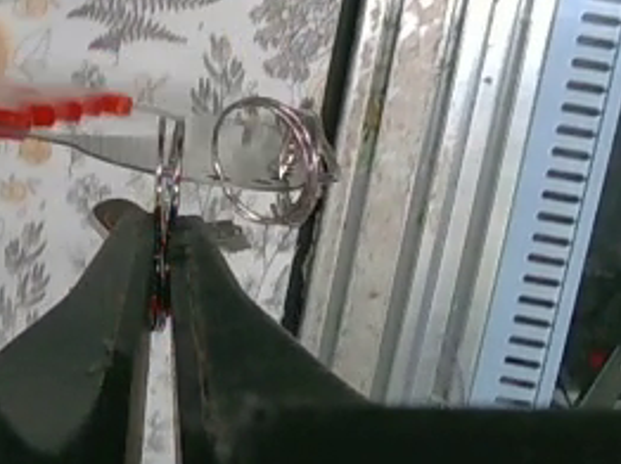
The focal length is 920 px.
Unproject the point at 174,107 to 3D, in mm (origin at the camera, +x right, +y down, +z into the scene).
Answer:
(-69, -63, 459)

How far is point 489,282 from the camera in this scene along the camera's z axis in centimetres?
48.5

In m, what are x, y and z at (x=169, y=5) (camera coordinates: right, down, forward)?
(-0.069, -0.112, 0.445)

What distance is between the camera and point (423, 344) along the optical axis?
494mm

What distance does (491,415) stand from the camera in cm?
3.7

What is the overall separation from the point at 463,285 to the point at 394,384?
63 mm

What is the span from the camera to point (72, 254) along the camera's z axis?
0.477 m

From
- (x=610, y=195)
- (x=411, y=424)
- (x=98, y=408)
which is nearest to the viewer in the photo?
(x=411, y=424)

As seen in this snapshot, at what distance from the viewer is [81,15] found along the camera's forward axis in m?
0.444

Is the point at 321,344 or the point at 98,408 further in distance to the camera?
the point at 321,344

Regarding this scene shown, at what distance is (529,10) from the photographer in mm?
451

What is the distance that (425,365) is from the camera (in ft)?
1.630

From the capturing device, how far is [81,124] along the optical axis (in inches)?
17.97

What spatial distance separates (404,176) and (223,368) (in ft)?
1.286

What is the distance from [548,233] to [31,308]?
10.51 inches

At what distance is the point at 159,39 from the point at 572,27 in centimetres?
19.9

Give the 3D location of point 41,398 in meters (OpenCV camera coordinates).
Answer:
(-0.022, 0.013, 0.074)

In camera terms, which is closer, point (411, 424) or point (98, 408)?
point (411, 424)

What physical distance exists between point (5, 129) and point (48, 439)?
0.432 m

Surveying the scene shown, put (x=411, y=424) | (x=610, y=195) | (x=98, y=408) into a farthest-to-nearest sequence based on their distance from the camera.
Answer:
1. (x=610, y=195)
2. (x=98, y=408)
3. (x=411, y=424)

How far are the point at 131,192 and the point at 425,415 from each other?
17.45 inches

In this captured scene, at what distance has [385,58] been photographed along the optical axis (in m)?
0.455
